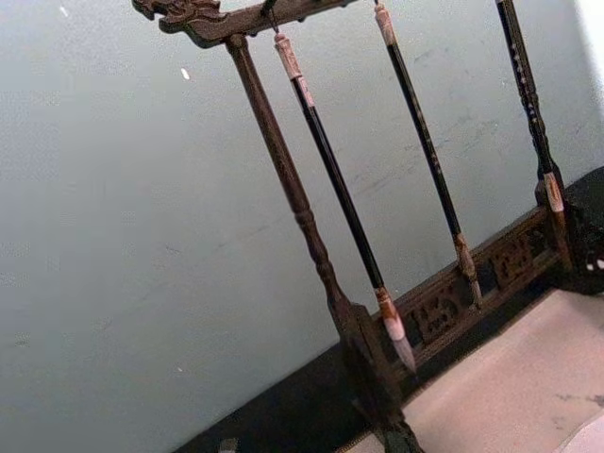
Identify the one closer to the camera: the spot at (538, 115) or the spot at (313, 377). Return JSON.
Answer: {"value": "spot at (538, 115)"}
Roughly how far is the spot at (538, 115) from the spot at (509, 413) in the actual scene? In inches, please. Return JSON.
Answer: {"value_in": 10.3}
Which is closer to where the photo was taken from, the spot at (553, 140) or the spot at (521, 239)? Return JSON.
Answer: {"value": "spot at (521, 239)"}
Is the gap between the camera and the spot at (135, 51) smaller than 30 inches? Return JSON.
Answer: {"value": true}
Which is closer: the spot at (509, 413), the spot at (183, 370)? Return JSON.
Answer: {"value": "spot at (509, 413)"}
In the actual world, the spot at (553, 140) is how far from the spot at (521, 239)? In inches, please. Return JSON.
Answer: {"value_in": 10.4}
